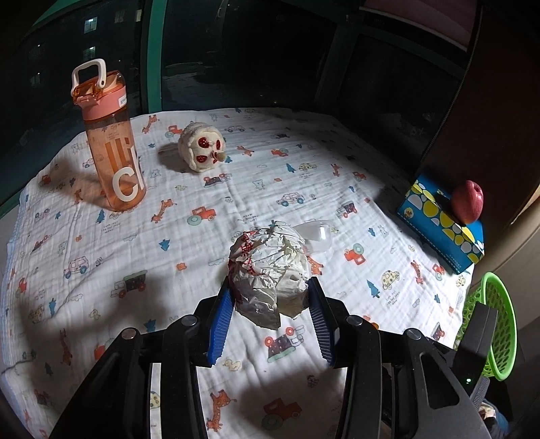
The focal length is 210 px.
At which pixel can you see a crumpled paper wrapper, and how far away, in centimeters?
(270, 267), 11.3 centimeters

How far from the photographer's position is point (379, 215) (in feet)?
1.237

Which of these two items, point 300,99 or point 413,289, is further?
point 300,99

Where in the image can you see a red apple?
(467, 202)

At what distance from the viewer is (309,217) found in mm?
335

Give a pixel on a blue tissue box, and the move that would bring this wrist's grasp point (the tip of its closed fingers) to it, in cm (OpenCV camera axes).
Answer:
(442, 223), offset (33.7, -4.7, 17.1)

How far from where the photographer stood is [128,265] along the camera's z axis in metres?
0.224

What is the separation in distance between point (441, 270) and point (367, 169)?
31.7cm

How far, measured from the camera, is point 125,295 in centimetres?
20.1

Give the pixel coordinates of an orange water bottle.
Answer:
(113,142)

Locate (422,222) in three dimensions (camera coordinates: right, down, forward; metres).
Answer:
(0.312, -0.015, 0.343)

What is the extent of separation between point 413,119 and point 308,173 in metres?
0.443

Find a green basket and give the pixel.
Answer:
(500, 326)

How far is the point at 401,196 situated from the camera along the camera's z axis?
44.1cm

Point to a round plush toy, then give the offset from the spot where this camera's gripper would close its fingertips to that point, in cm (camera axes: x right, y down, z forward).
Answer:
(203, 147), offset (-11.1, -17.2, 18.5)

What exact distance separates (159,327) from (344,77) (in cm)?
90.0

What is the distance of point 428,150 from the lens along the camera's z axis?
0.399 m

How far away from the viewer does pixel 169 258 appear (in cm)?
24.6

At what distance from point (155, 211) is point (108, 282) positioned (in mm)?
132

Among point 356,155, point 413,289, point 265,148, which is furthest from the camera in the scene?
point 356,155

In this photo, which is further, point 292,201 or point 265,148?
point 265,148

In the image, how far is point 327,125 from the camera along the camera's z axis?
24.49 inches

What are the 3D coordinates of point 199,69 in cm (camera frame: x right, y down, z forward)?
(-17.3, -39.6, 38.1)
